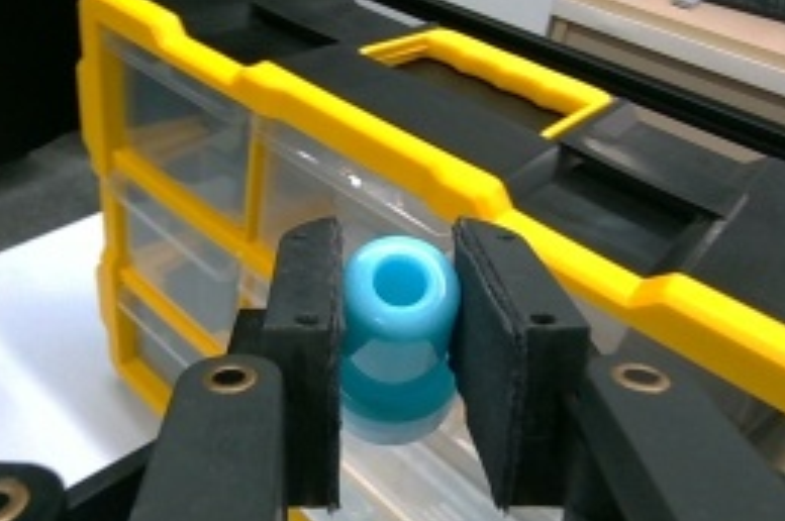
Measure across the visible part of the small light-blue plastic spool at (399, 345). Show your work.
Actual size ≈ 3.6 cm
Edge pixels: (396, 444), (403, 238)
Size in the image = sqrt((403 - 396)^2 + (444 - 238)^2) = 206 px
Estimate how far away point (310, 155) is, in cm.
28.4
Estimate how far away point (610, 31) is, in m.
1.301
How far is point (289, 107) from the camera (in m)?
0.284
